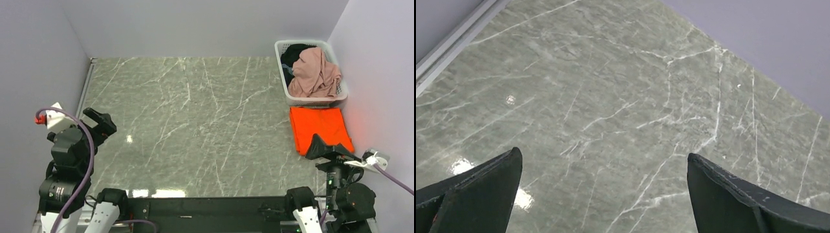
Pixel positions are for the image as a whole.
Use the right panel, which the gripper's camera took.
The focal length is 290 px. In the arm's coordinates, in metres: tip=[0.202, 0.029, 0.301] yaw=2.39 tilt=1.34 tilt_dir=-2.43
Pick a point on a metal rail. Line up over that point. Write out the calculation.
Metal rail: at (462, 36)
Where the gripper would land: (523, 219)
Error right in the picture ≈ -0.136 m
Error up in the picture ≈ 0.271 m
Picture right, in the arm's axes = (cos(yaw), sin(yaw)) = (cos(2.39), sin(2.39)) = (-0.731, 0.683)
Picture up, in the arm's axes = (-sin(yaw), cos(yaw)) = (-0.683, -0.731)
Move = error right × picture right + error up × picture up = -0.136 × (-0.731, 0.683) + 0.271 × (-0.683, -0.731) = (-0.086, -0.291) m
Goal = tip + move = (0.202, 0.029) + (-0.086, -0.291) = (0.116, -0.262) m
Distance to move = √((-0.086)² + (-0.291)²) = 0.303 m
Lined up before the move (within 0.02 m)? 0.303 ≥ 0.02, so no
